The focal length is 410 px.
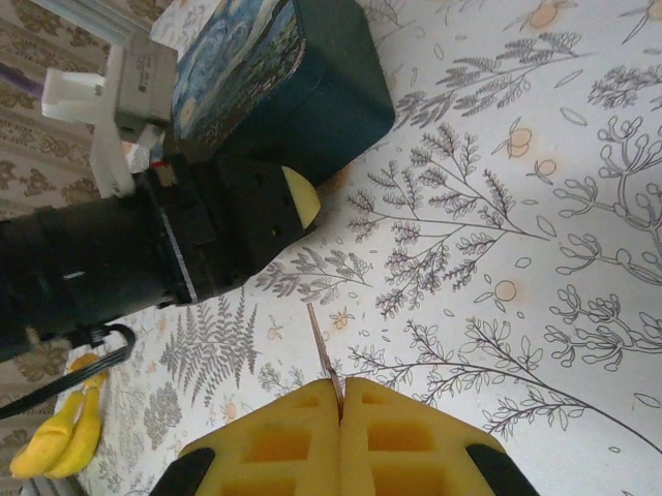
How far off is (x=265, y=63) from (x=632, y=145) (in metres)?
0.166

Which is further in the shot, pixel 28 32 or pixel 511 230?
pixel 28 32

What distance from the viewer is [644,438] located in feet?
0.419

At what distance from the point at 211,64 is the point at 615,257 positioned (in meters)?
0.247

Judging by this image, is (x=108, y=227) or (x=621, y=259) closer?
(x=621, y=259)

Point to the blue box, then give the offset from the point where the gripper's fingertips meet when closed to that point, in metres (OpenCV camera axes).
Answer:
(259, 72), offset (-0.040, -0.125, 0.113)

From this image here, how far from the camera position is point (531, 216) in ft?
0.557

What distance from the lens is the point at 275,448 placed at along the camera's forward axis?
2.89 inches

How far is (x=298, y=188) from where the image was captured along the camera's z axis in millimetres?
217

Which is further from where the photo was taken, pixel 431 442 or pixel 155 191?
pixel 155 191

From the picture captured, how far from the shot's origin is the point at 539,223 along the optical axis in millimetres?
167

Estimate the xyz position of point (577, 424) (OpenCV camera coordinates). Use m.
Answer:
(0.086, 0.062, 0.141)

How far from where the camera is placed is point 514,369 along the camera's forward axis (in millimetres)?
160

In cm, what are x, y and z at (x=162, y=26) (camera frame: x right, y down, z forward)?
(-28.8, -37.3, 67.3)

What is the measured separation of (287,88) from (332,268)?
10.8 cm

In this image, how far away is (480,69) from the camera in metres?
0.205

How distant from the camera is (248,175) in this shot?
0.200m

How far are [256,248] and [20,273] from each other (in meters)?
0.093
